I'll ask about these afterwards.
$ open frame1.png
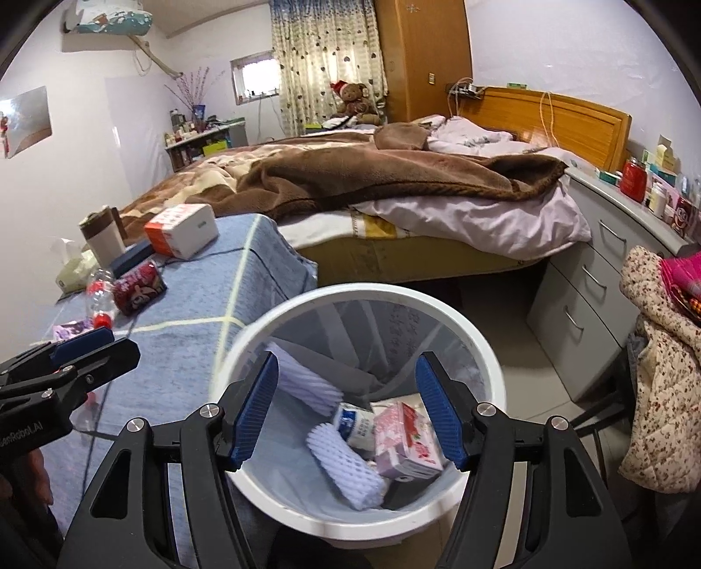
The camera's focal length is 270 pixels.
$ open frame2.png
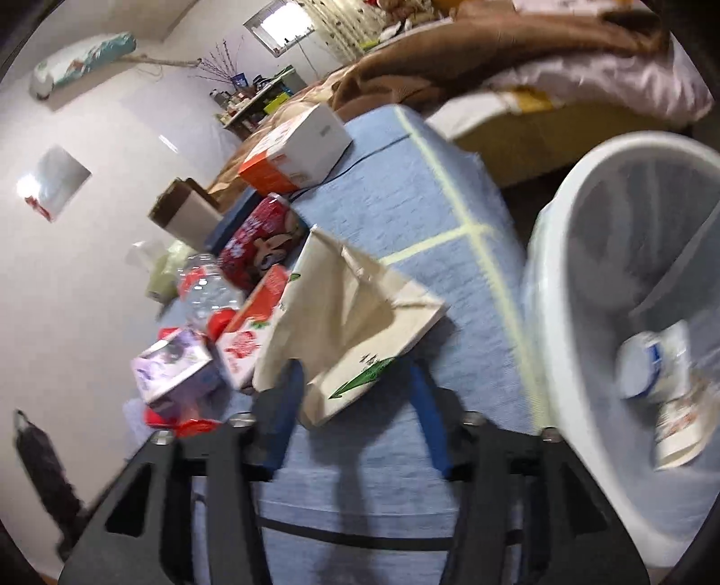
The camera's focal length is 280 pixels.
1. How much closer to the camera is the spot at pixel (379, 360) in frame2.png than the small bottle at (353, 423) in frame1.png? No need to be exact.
171 millimetres
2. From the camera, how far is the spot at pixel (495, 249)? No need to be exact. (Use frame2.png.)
Around 119 millimetres
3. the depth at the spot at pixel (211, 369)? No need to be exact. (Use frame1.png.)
Around 230 millimetres
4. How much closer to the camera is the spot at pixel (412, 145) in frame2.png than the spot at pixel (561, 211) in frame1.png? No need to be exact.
309 millimetres
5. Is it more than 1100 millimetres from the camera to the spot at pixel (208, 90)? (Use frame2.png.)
Yep
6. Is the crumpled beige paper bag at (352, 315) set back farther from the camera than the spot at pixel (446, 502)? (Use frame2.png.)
Yep
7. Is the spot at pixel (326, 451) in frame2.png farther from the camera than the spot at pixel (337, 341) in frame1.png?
Nope
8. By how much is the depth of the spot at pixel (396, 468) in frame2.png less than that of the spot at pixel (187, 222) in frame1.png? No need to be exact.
299 millimetres
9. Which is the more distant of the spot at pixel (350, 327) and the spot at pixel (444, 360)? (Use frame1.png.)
The spot at pixel (350, 327)
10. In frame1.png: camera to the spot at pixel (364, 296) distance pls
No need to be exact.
Around 290 millimetres
